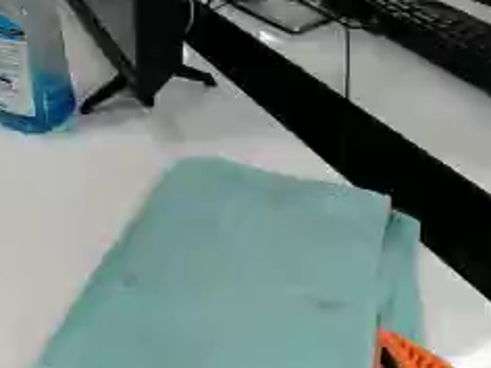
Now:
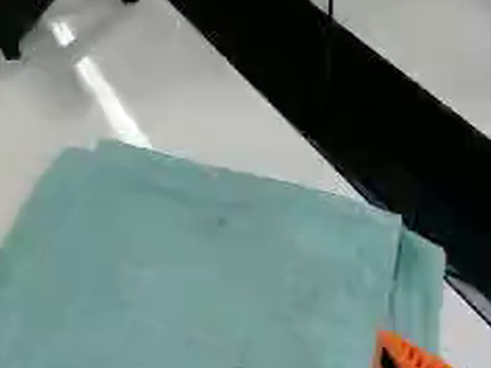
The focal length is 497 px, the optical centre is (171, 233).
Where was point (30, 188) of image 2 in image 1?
[154, 183]
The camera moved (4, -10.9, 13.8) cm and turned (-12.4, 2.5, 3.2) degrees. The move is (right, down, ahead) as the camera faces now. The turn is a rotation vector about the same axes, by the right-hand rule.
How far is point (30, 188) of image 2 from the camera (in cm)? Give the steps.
In image 1: (154, 183)
Lens distortion: small
Without the rotation = (154, 183) rotated by (12.4, -2.5, -3.2) degrees = (125, 72)
Disparity in y = 72 - 188 = -116 px
Pixels from centre = 72 - 233 = -161 px
Depth = (focal length * move down - pixels from centre * move ahead) / disparity = (497 * (-10.9) - (-161) * 13.8) / (-116) = (-5417.3 - (-2221.8)) / (-116) = -3195.5 / (-116) = 27.5 cm
